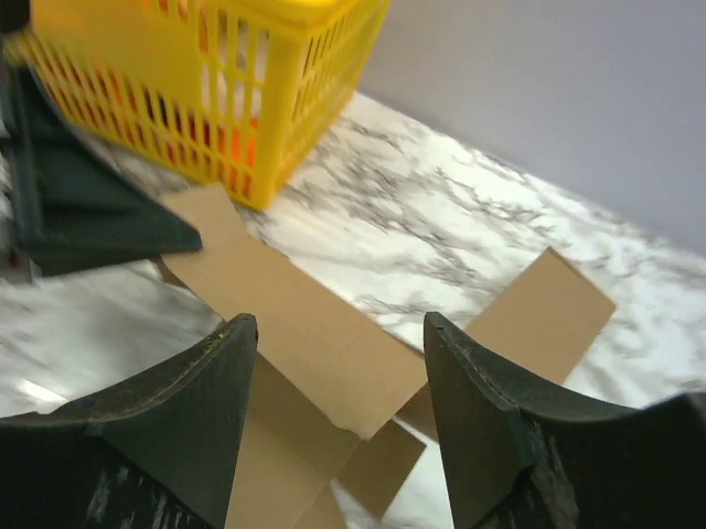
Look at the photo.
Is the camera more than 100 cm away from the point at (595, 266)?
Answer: No
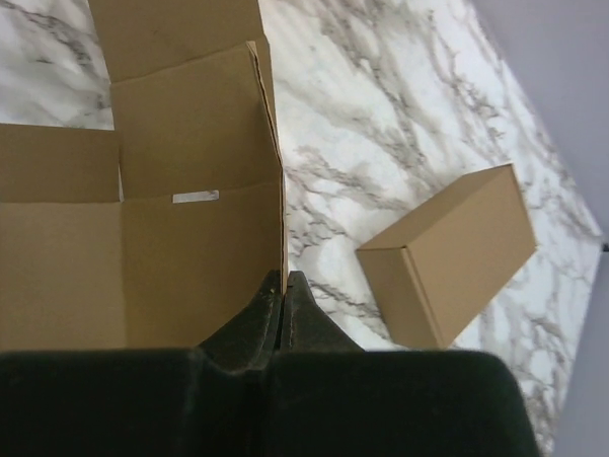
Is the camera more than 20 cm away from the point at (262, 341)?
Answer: No
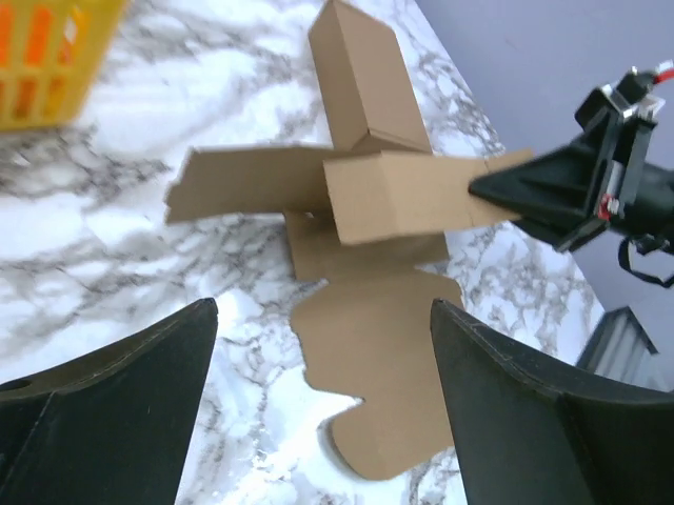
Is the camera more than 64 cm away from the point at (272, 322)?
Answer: No
